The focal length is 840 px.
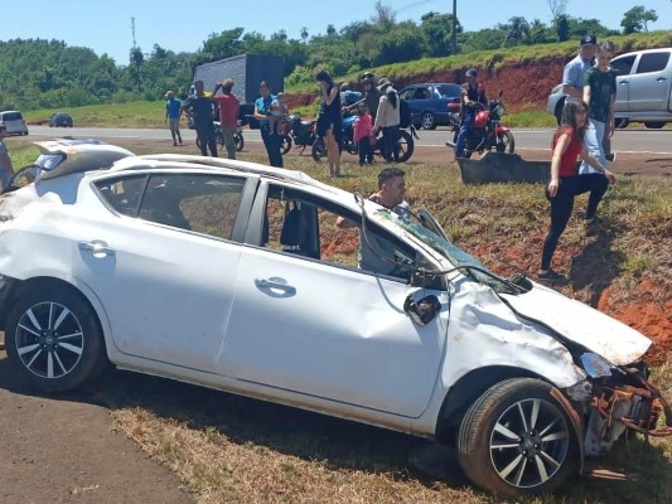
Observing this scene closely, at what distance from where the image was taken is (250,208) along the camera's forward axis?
213 inches

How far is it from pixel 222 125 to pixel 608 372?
35.6ft

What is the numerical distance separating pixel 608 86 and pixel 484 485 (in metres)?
5.68

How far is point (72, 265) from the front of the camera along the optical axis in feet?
18.0

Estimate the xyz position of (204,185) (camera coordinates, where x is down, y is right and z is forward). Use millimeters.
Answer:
(-453, -896, 5687)

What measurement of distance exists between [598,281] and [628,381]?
11.3 feet

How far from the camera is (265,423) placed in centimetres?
543

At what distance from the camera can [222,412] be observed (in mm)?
5545

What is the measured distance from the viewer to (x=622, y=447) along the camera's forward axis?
5237 millimetres

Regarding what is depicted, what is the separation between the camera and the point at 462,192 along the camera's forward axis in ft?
34.0

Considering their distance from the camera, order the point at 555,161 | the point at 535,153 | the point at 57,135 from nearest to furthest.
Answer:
the point at 555,161 → the point at 535,153 → the point at 57,135

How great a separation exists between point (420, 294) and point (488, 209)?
5.18 meters

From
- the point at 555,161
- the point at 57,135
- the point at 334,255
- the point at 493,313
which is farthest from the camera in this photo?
the point at 57,135

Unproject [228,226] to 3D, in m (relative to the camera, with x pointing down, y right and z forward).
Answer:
(-0.17, -0.69, 5.37)

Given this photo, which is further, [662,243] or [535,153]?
[535,153]

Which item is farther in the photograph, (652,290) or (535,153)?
(535,153)

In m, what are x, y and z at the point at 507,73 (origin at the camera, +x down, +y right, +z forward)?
(-9.11, 8.71, 43.58)

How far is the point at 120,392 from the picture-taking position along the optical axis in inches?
226

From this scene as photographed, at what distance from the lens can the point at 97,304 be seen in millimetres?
5395

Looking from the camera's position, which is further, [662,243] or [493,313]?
[662,243]

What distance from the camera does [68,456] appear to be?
472 centimetres

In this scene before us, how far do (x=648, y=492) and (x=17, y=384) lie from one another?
4156 millimetres

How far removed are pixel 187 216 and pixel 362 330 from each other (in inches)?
62.3
